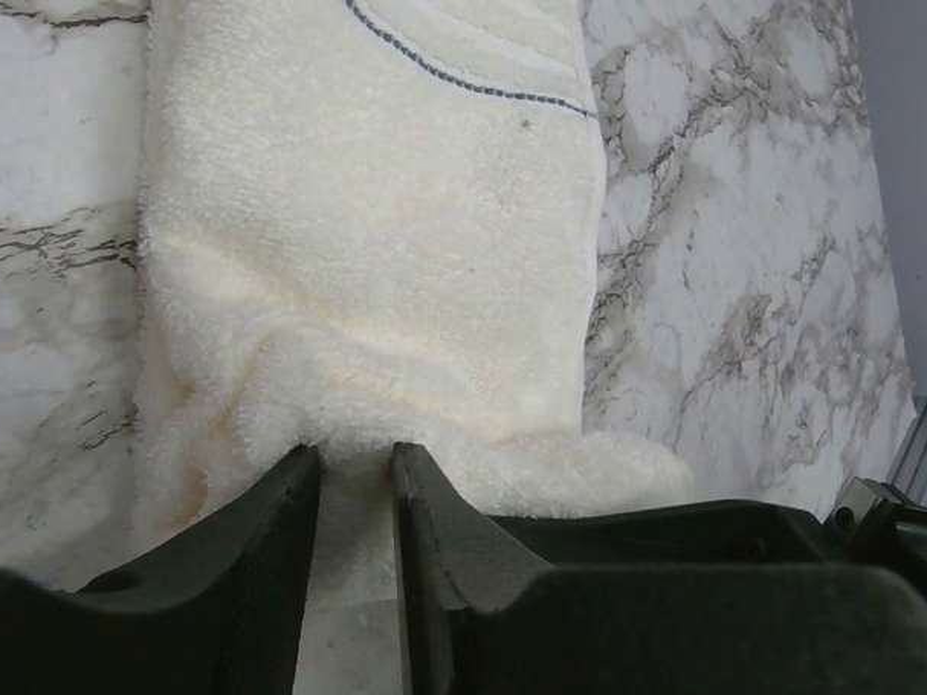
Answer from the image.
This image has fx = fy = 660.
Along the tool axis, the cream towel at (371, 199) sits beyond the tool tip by 2.5 inches.
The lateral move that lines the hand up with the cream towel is 0.2 inches to the right.
